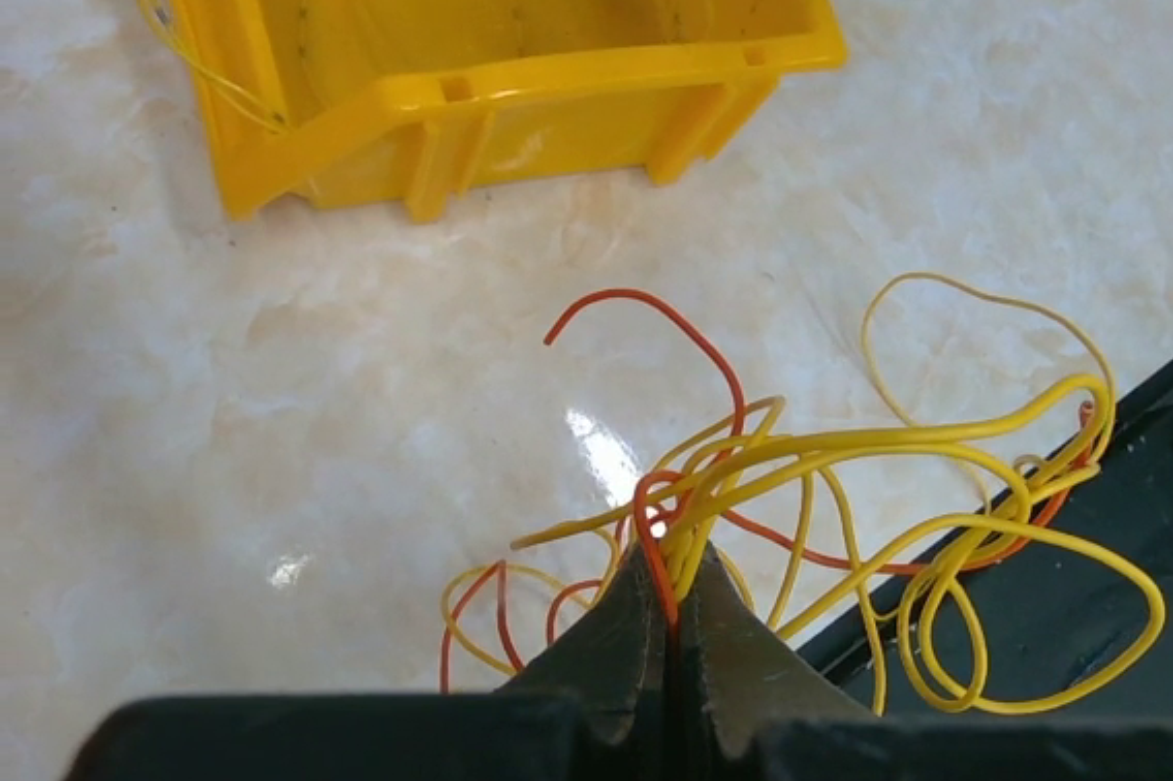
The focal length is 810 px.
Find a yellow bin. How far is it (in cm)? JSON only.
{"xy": [484, 69], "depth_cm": 19.7}
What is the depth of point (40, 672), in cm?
20.6
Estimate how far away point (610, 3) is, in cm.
30.3
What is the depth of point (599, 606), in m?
0.109
